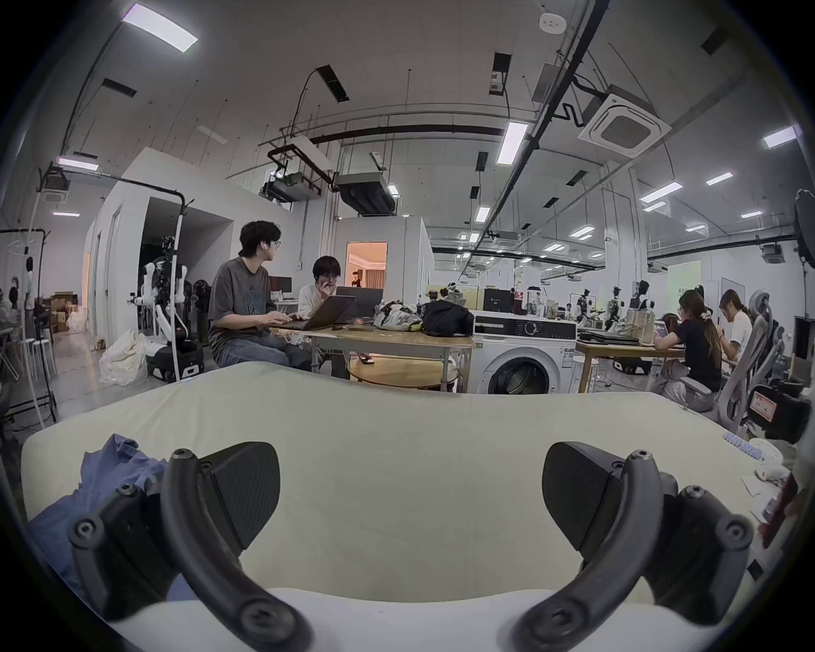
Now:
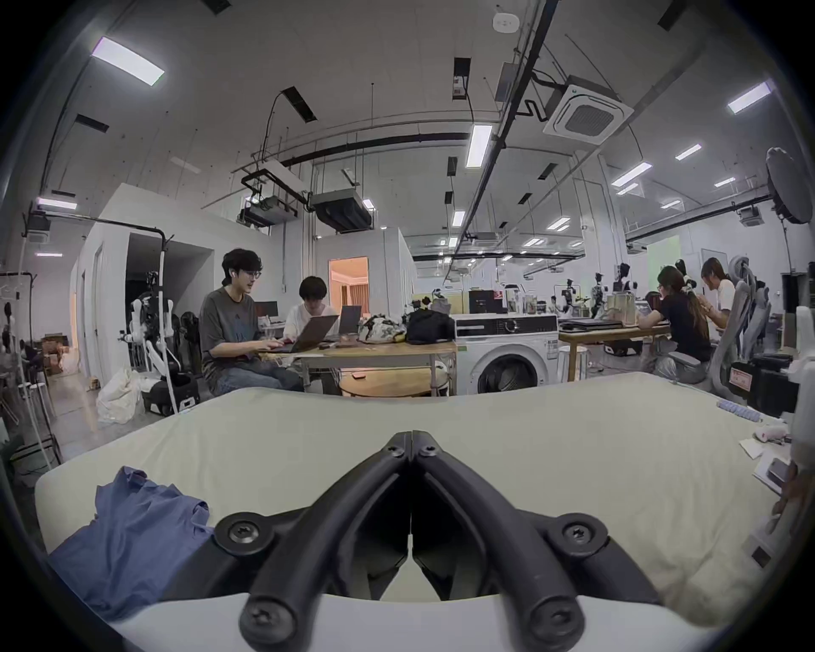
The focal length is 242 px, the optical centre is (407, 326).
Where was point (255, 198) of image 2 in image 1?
[280, 172]
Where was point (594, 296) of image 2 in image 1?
[610, 310]
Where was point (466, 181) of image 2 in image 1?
[494, 178]
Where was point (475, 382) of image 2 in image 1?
[486, 381]
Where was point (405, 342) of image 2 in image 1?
[421, 332]
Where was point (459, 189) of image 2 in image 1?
[486, 185]
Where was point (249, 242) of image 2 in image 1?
[270, 216]
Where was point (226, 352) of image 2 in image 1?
[234, 324]
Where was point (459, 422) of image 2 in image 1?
[471, 422]
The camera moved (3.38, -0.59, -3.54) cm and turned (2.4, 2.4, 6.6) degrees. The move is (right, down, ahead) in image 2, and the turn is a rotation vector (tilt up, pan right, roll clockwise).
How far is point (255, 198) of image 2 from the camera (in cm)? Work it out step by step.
Same point in image 1: (280, 172)
Lens distortion: too large to triangulate
Depth by eye ≈ 423.5 cm
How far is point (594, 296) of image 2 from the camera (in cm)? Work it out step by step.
Same point in image 1: (610, 310)
Lens distortion: too large to triangulate
Depth by eye ≈ 415.8 cm
